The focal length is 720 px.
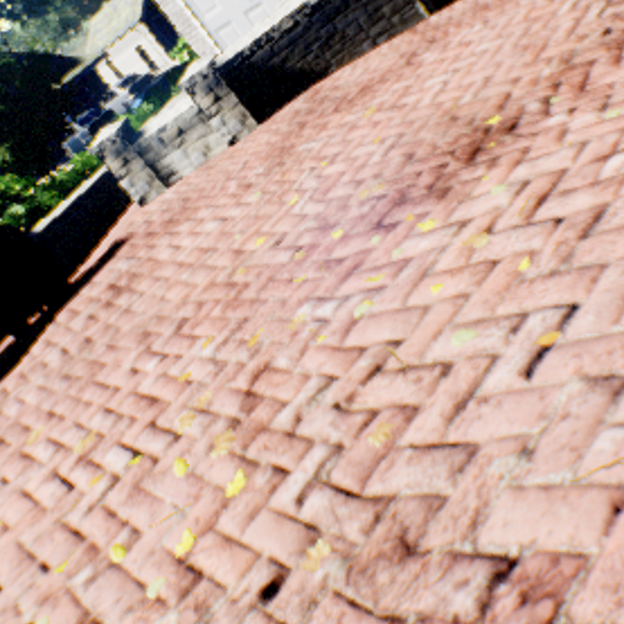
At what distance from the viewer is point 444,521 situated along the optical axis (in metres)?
2.30

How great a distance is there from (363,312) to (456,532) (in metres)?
1.28

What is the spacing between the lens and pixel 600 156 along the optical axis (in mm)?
3264

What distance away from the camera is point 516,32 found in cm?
513

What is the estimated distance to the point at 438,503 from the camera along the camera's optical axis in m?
2.36

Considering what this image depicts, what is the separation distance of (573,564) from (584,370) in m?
0.64

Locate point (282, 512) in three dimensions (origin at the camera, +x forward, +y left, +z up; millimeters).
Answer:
(2737, 122, -674)

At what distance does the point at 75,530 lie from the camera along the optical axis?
3561mm

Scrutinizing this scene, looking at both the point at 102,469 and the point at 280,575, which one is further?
the point at 102,469

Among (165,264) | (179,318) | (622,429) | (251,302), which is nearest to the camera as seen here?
(622,429)

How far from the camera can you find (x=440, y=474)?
2.44 meters

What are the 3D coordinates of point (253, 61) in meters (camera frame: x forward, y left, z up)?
(7.11, 0.61, 2.60)

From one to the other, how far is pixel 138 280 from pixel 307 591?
3.99m

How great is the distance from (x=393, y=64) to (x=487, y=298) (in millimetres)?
3927

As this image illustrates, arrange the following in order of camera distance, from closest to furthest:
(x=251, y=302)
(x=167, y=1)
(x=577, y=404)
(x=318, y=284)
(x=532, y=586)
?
(x=532, y=586), (x=577, y=404), (x=318, y=284), (x=251, y=302), (x=167, y=1)

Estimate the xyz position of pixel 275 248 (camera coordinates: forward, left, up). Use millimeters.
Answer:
(4575, 243, 425)

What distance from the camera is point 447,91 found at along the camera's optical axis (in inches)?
196

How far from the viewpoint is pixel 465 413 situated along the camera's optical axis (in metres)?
2.57

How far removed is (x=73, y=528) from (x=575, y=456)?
7.88ft

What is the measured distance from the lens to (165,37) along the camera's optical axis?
146 ft

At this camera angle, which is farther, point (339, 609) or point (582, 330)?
point (582, 330)

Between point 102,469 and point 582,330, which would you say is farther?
point 102,469

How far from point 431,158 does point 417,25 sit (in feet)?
11.0
